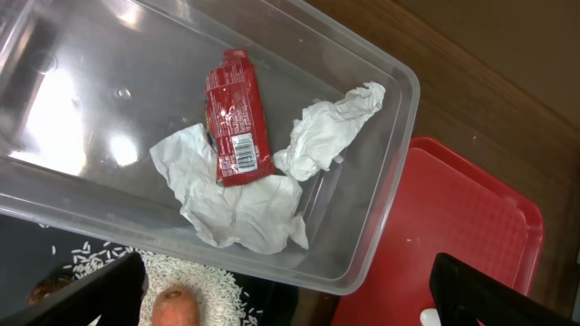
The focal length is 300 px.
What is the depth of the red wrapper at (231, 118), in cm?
25.7
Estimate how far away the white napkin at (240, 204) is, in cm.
26.7
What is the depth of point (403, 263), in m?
0.357
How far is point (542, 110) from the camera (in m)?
0.462
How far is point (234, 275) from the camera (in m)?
0.284
